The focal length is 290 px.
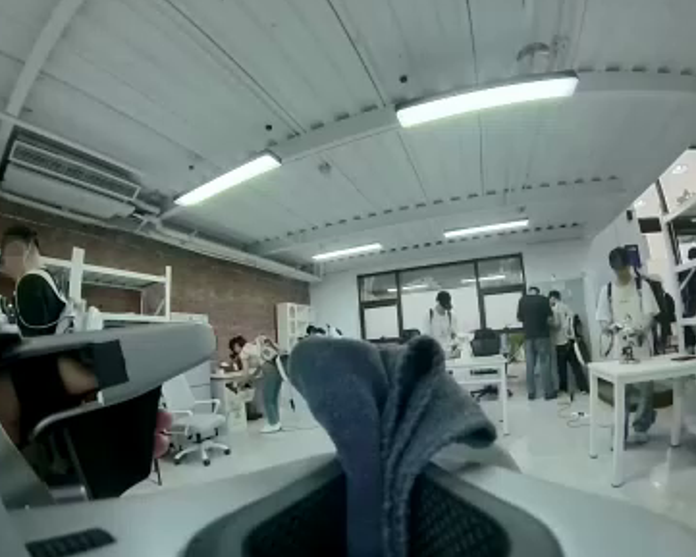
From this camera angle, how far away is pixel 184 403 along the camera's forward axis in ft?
8.572

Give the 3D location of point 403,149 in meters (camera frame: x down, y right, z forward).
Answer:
(-1.261, 0.520, 2.711)

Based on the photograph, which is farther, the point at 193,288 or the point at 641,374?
the point at 193,288

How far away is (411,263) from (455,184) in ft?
7.058

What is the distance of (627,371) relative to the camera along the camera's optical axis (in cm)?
126.2

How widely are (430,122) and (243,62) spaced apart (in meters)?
1.515

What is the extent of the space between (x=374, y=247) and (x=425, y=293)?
4.471 feet

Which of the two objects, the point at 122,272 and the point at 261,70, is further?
the point at 122,272

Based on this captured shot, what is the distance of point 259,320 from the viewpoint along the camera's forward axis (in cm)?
504.1

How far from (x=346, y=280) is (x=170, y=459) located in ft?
13.883

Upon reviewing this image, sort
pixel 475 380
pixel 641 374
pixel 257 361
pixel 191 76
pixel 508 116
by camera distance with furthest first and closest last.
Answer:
1. pixel 257 361
2. pixel 475 380
3. pixel 508 116
4. pixel 191 76
5. pixel 641 374

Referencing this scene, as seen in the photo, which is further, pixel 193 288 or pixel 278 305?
pixel 278 305

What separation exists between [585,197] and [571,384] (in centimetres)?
273.2

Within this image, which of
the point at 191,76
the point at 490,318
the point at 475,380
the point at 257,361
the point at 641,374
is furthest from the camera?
the point at 490,318

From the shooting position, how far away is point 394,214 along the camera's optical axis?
407.9cm

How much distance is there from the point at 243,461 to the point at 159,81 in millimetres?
3170

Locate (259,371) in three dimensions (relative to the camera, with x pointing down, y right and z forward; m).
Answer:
(1.151, -1.140, 3.534)

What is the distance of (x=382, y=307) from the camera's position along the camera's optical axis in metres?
5.277

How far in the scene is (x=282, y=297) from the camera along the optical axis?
5698 millimetres

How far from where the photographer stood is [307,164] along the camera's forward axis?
115.22 inches

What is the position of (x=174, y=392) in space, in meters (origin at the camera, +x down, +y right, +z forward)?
(1.077, -1.739, 2.567)

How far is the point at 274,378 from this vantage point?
3429 millimetres

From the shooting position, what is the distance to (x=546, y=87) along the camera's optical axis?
1.383 metres
